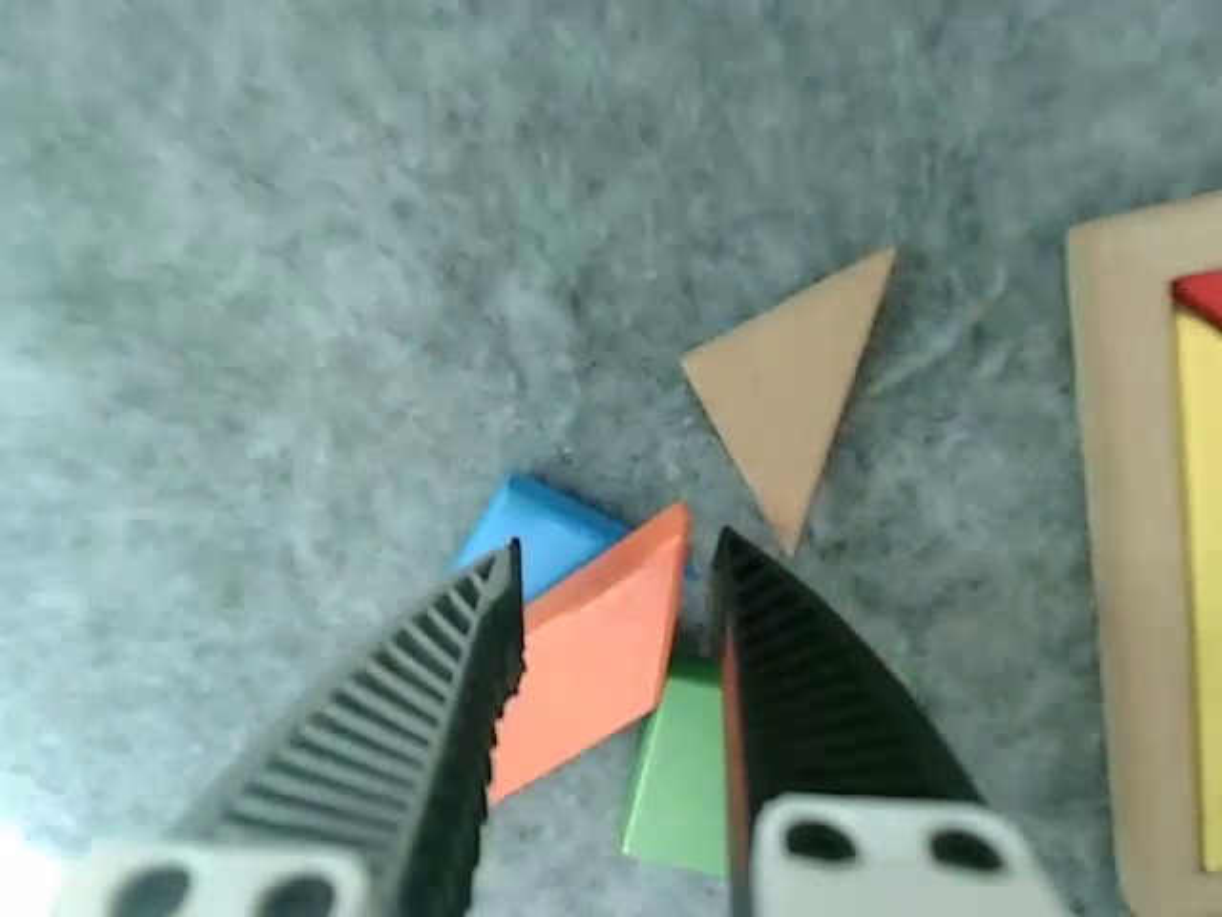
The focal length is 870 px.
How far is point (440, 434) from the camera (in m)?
0.134
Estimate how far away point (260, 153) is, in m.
0.125
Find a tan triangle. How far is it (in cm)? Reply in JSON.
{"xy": [793, 383], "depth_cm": 12.5}
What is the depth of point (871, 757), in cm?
8.4
